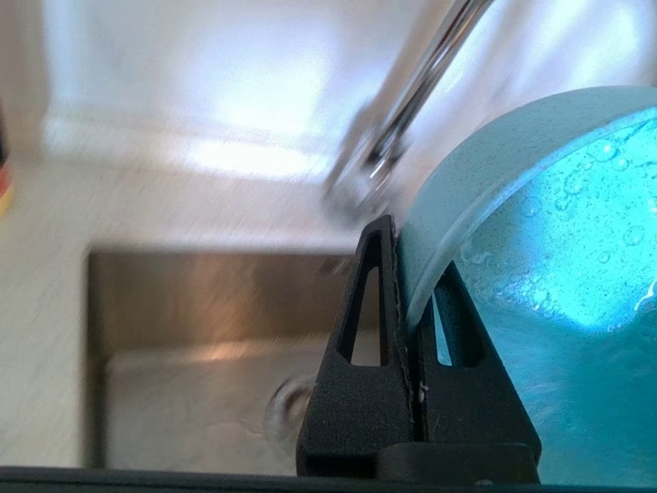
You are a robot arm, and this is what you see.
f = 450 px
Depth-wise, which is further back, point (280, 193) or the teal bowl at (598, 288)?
point (280, 193)
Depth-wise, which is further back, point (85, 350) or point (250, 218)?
point (250, 218)
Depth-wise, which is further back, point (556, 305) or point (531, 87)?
point (531, 87)
